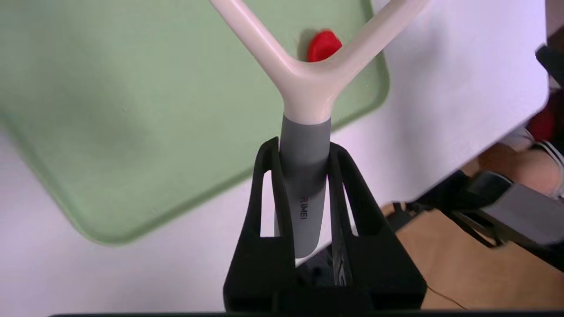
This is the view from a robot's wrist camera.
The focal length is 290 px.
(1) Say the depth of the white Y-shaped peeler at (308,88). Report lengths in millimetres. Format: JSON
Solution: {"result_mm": 95}
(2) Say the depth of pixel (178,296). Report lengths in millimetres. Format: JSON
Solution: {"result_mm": 307}
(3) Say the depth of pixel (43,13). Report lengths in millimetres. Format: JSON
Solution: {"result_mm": 225}
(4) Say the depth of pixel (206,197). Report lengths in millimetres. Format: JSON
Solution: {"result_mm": 303}
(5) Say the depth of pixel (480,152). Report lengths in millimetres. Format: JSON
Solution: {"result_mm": 491}
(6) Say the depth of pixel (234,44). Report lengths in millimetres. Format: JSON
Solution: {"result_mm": 291}
